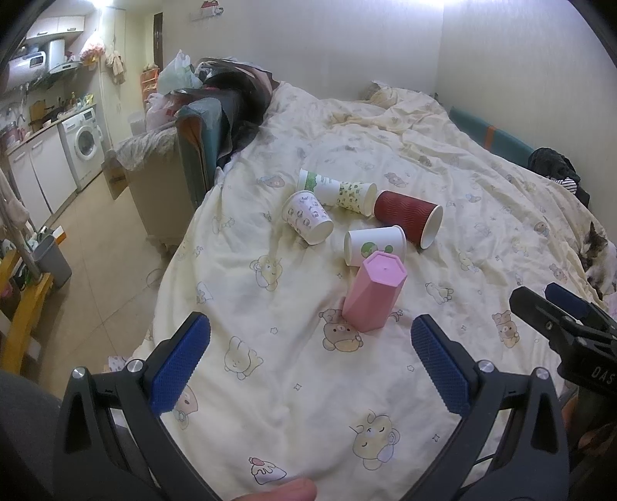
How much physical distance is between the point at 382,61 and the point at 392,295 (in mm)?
1778

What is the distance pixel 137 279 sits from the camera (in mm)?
884

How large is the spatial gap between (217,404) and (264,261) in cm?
21.1

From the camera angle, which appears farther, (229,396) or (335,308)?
(335,308)

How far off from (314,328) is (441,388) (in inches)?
8.77

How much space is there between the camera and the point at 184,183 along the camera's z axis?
0.70 m

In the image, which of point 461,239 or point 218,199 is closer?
point 218,199

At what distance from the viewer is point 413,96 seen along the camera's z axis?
3.820ft

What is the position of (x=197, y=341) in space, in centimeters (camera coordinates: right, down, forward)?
(-5.0, 4.2, 9.2)

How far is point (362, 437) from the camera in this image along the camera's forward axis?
0.17 meters

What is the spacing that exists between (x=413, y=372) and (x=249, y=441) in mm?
195

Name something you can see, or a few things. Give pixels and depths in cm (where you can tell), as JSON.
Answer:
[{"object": "cat", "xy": [596, 254]}, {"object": "grey bin", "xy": [52, 258]}, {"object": "pink hexagonal cup", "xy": [374, 293], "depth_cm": 24.8}]

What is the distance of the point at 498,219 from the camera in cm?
48.8

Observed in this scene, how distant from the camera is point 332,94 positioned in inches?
55.78

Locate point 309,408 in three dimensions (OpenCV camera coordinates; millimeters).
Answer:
(0, 154, 189)

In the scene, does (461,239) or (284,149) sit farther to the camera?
(284,149)

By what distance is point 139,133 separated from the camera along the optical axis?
667 mm

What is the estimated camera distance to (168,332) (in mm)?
237
